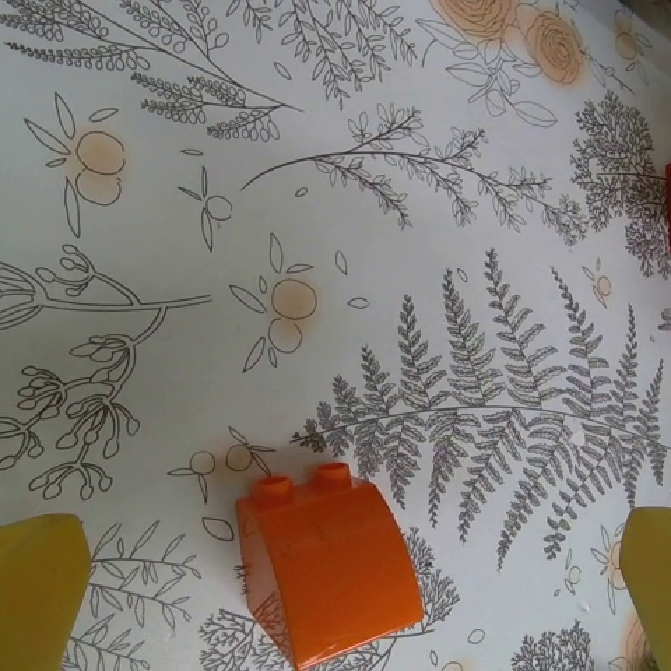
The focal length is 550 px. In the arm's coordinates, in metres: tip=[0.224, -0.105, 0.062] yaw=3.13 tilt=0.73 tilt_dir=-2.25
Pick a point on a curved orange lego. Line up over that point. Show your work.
Curved orange lego: pixel (327, 566)
Spot straight below the gripper: (277, 499)
Offset right in the picture ≈ 0.007 m
Offset up in the picture ≈ -0.013 m
Picture right, in the arm's axes = (cos(yaw), sin(yaw)) = (cos(3.13), sin(3.13)) = (-1.000, 0.012)
Picture up, in the arm's axes = (-sin(yaw), cos(yaw)) = (-0.012, -1.000)
Move = offset right * picture right + offset up * picture up = 0.007 * (-1.000, 0.012) + (-0.013) * (-0.012, -1.000) = (-0.007, 0.013) m
Goal = tip + move = (0.224, -0.105) + (-0.007, 0.013) = (0.217, -0.092) m
Length of the move = sqrt((-0.007)^2 + 0.013^2) = 0.015 m
Lined up before moving (within 0.02 m)? 0.015 < 0.02, so yes
